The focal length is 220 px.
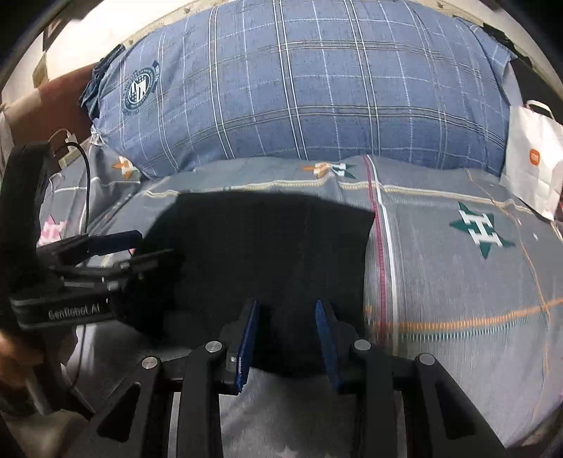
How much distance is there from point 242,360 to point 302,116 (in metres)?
0.428

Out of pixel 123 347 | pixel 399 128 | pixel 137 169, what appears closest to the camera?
pixel 123 347

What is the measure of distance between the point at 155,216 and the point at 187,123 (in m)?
0.253

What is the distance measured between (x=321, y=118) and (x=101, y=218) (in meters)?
0.519

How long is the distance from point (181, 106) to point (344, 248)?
491mm

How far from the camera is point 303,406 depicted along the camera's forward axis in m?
0.123

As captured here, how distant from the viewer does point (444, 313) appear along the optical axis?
0.471 ft

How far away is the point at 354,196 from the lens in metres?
0.263

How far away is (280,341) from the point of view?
0.135 meters

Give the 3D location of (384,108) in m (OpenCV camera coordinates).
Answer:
(0.200, -0.276, 0.325)

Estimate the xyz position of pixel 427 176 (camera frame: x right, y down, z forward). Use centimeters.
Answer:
(25.0, -12.5, 29.8)

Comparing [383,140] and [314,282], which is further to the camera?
[383,140]

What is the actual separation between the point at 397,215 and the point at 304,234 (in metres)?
0.142

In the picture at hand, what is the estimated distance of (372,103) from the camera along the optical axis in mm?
327

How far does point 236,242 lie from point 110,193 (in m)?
0.468

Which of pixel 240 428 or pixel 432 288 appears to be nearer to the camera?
pixel 240 428

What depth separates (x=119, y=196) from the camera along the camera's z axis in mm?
420

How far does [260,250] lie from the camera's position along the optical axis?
161 mm

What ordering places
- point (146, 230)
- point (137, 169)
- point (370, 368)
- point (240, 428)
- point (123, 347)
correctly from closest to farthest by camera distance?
point (370, 368), point (240, 428), point (123, 347), point (146, 230), point (137, 169)

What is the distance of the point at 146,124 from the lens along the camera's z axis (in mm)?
408

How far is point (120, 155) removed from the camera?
44.3 cm

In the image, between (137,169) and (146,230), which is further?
(137,169)

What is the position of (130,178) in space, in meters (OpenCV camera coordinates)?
(-0.419, -0.194, 0.462)
